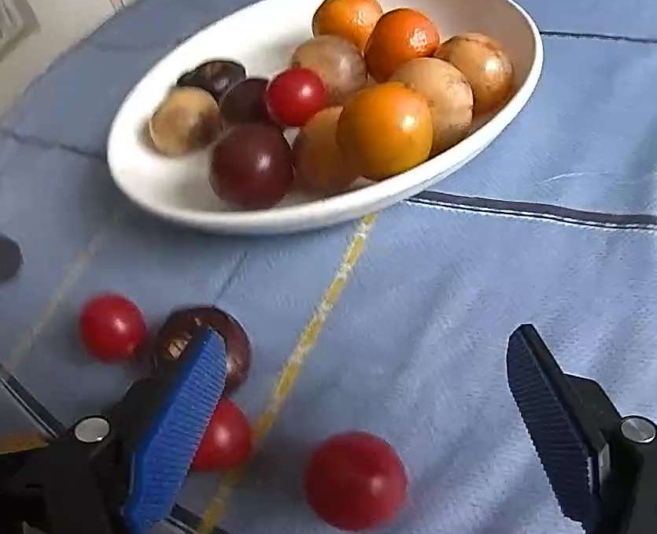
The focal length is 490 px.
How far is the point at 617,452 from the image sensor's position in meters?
0.068

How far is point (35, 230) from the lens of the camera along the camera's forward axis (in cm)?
30.3

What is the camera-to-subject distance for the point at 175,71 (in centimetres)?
32.0

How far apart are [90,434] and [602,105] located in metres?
0.265

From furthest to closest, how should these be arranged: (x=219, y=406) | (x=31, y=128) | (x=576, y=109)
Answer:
(x=31, y=128), (x=576, y=109), (x=219, y=406)

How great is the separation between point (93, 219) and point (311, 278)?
0.168 m

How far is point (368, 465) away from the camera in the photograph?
0.414ft

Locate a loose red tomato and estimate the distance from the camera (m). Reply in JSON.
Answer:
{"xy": [354, 480], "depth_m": 0.124}

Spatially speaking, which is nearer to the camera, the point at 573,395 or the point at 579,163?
the point at 573,395

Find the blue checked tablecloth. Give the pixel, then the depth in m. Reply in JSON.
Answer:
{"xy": [640, 142], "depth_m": 0.197}

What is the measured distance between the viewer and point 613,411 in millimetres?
75

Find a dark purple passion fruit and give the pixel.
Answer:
(234,339)

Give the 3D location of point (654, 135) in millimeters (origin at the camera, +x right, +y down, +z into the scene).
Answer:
(163, -62, 197)

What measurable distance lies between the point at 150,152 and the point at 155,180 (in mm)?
33

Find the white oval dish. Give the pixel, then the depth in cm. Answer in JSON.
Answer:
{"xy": [177, 190], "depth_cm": 25.2}

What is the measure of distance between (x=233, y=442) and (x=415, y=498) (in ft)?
0.202

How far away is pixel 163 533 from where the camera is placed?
154 millimetres

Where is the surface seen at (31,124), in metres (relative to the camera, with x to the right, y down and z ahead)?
(-0.320, -0.139, 0.431)

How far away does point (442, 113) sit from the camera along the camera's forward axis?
19.1 centimetres

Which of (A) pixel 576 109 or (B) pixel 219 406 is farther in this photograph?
(A) pixel 576 109

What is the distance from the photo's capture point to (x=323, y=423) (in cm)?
16.7
